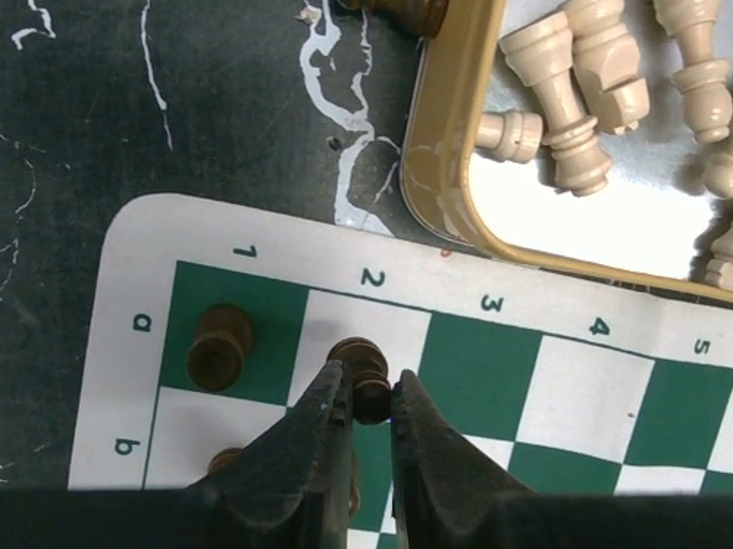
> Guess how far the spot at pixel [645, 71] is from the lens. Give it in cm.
18.4 cm.
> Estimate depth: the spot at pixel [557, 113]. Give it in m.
It's about 0.170 m away.
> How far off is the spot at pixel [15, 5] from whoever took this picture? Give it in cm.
Close to 16.3 cm.
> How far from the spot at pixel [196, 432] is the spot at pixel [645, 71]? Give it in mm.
roughly 168 mm
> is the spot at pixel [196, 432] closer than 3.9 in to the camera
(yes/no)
No
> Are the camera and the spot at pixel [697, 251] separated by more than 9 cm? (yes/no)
Yes
